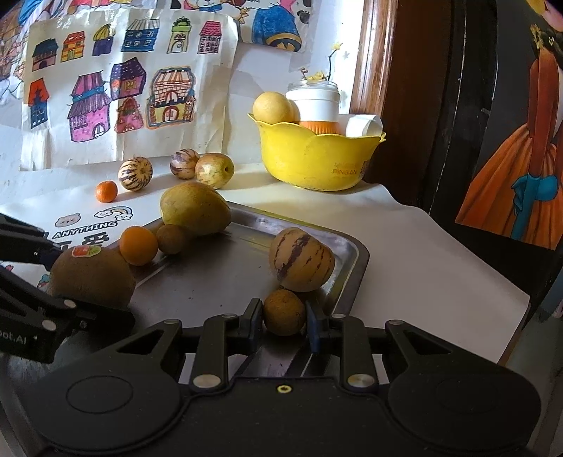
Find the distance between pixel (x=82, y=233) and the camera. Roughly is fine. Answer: 9 in.
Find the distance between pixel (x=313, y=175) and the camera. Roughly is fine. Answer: 14 in.
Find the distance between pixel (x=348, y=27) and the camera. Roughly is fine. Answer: 15 in.
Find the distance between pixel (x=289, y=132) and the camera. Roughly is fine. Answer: 13 in.
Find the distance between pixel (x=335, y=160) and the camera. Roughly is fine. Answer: 13 in.
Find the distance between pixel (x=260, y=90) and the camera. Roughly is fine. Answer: 17 in.
